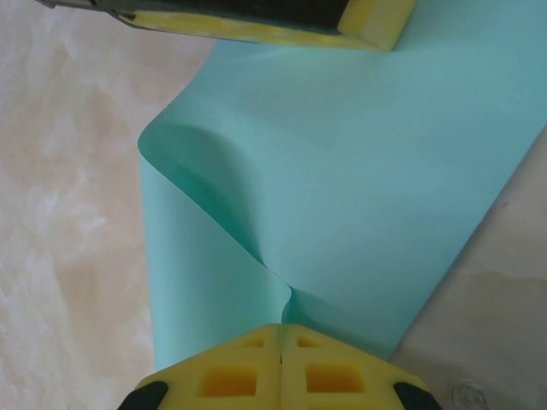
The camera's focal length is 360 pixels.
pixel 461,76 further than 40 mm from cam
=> yes
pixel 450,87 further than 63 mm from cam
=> yes
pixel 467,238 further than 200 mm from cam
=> no
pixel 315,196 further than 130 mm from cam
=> no
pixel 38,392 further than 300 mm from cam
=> no
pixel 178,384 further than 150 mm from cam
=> no
